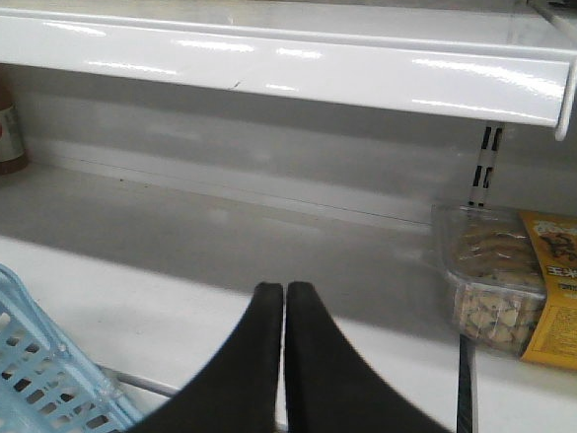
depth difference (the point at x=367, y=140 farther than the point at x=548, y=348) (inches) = 7.5
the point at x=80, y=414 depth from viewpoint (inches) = 15.4
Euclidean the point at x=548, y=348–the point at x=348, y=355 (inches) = 16.4
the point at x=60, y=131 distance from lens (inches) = 31.6
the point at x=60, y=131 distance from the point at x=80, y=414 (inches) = 21.6
